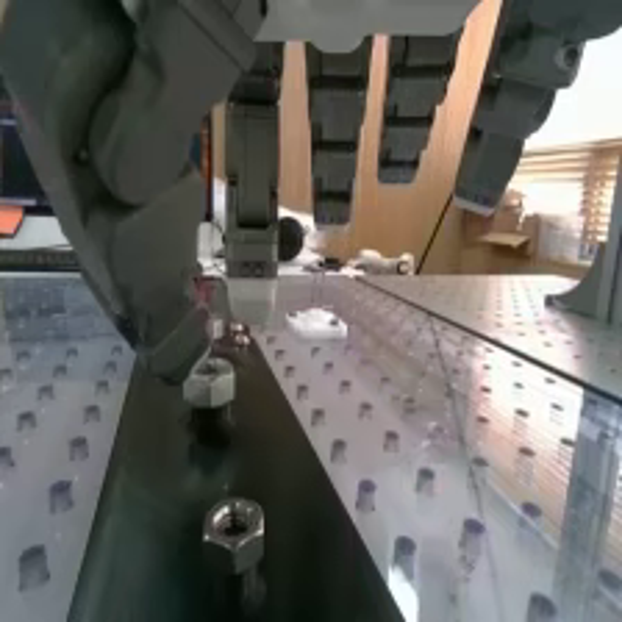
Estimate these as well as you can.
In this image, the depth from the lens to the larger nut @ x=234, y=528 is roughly 9cm.
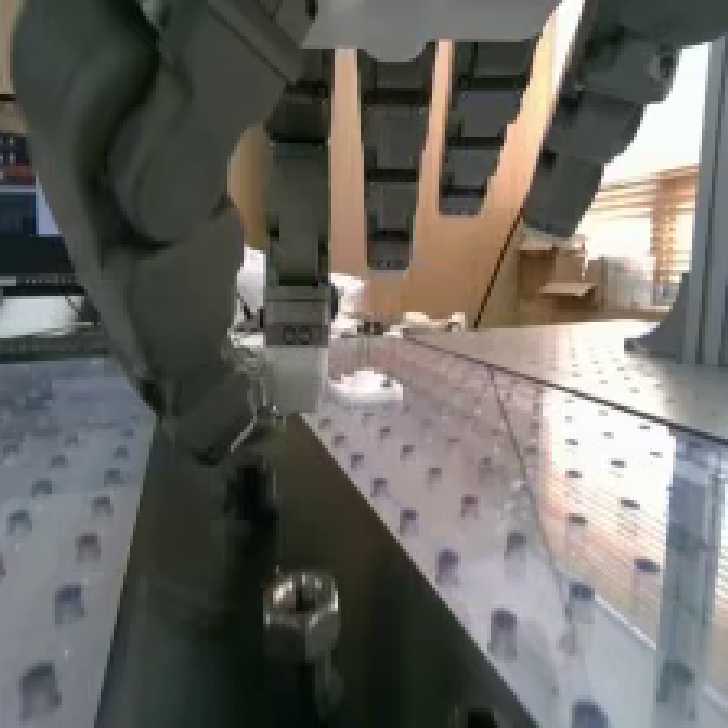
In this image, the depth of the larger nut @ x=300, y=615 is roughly 7cm.
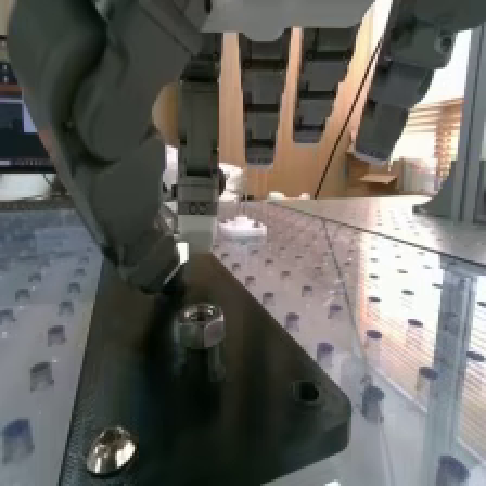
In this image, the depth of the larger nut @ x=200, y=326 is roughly 8cm.
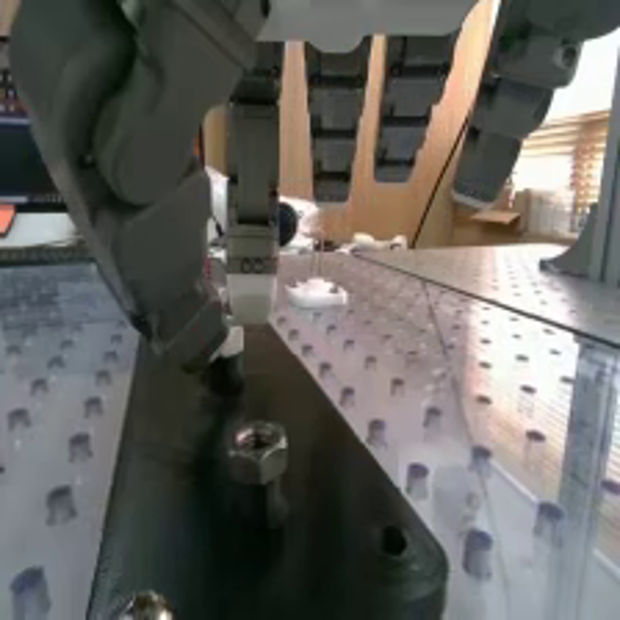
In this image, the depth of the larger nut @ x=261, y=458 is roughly 8cm.
